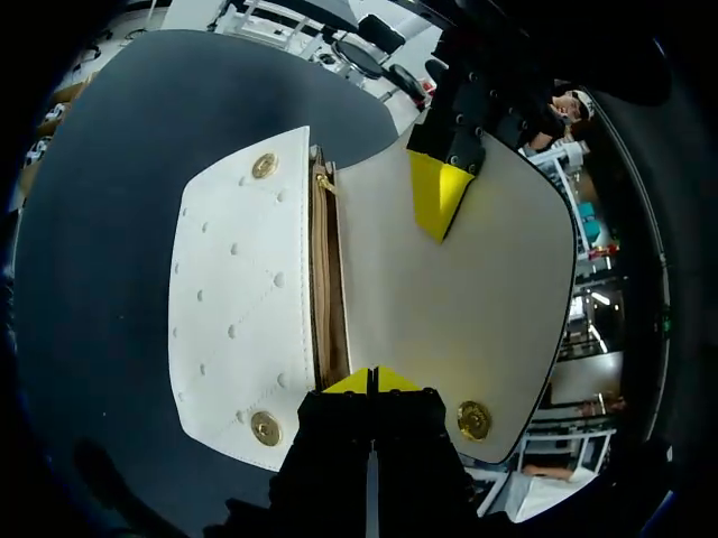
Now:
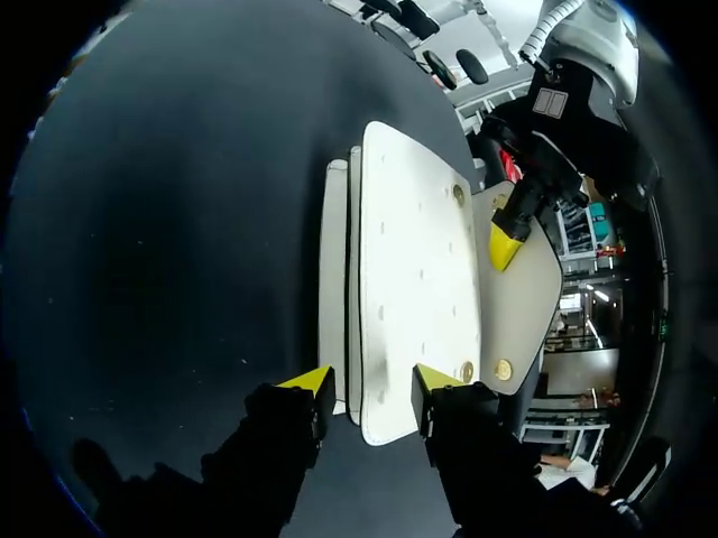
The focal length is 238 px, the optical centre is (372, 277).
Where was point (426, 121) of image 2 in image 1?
[333, 129]
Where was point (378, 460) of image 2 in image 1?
hidden
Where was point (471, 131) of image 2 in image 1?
hidden
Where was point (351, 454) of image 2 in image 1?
hidden
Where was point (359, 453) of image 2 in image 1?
hidden
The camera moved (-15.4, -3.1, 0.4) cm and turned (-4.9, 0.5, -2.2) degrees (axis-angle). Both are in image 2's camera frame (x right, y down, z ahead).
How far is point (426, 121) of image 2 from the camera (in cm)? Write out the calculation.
In image 1: (333, 129)
Lens distortion: too large to triangulate
Depth by eye ≈ 33.0 cm
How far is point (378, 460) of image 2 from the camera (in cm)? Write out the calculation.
In image 1: hidden, so can't triangulate
Depth by eye ≈ 17.5 cm
